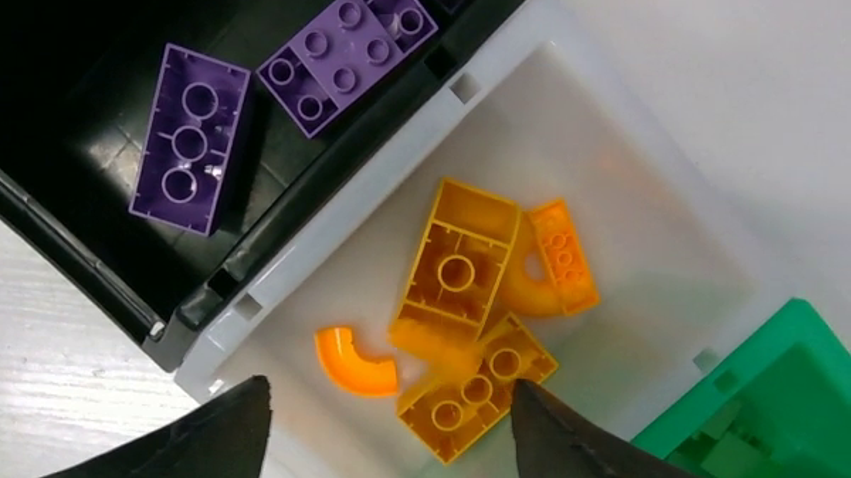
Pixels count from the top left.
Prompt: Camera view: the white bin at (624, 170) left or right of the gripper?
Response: For the white bin at (624, 170), it's right.

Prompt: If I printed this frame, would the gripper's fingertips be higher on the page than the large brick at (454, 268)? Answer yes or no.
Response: No.

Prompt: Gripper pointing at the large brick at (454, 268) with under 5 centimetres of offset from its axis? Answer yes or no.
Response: yes

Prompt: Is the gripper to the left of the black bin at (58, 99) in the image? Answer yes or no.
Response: no

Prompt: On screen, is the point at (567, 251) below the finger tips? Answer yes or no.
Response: No.

